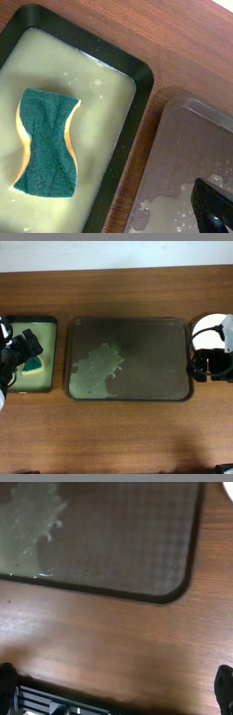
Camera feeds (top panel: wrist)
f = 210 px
[INFO] the green-and-yellow sponge seen at (47, 142) horizontal offset from tool tip: Left 4 cm
[INFO] the green-and-yellow sponge seen at (47, 142) z-depth: 23 cm
